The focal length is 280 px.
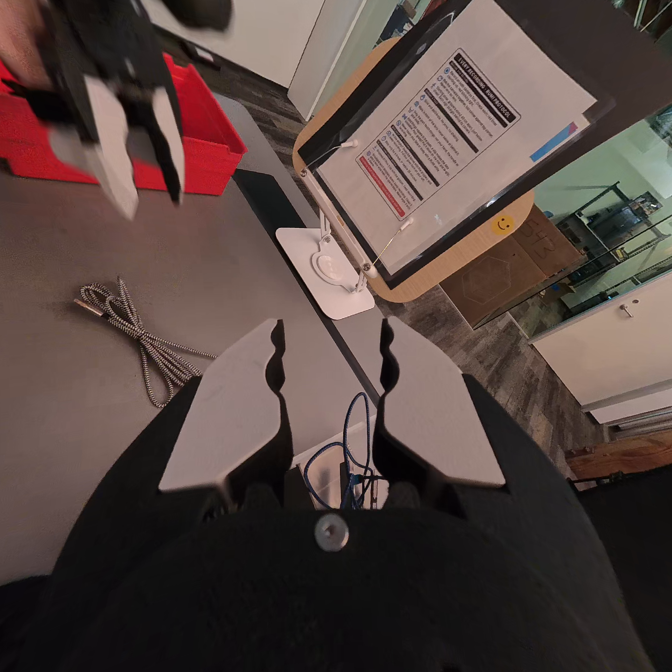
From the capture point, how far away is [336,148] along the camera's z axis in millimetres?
446

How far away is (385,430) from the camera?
2.90 inches

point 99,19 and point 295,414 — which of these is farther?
point 295,414

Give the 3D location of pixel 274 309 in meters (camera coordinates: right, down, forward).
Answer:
(-0.101, -0.044, 0.467)

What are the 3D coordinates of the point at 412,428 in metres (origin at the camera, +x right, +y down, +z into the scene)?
(0.020, 0.024, 0.074)

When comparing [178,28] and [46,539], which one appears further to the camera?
[178,28]

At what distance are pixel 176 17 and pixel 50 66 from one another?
85 mm

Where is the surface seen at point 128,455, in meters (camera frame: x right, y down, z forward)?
(-0.050, 0.029, 0.068)

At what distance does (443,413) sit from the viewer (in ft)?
0.258

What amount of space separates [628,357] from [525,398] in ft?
4.841

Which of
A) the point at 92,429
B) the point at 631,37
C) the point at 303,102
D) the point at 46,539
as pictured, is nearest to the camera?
the point at 46,539

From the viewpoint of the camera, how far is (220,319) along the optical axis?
1.312 feet

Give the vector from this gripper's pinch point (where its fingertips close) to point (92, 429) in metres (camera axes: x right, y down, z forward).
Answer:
(-0.228, 0.095, 0.120)

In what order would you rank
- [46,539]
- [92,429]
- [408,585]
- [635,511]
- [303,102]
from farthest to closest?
[303,102]
[635,511]
[92,429]
[46,539]
[408,585]

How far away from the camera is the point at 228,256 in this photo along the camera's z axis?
1.527ft

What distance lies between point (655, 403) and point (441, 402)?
171.08 inches

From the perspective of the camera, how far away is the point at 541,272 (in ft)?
7.296

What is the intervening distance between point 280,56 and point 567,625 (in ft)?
12.715

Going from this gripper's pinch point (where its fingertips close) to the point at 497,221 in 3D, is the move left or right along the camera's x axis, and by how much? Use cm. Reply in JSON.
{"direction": "right", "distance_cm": 21.1}

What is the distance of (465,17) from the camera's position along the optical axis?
0.357 meters

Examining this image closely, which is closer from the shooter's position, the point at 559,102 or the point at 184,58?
the point at 559,102

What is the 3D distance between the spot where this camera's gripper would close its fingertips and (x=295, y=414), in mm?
279

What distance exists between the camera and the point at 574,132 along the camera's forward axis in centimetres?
32.4

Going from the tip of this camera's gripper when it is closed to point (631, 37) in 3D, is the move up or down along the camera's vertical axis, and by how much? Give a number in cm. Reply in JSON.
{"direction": "up", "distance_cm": 32.5}

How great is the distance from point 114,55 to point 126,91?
32 millimetres

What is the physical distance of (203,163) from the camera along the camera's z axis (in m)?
0.440

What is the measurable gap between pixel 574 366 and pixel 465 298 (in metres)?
1.851
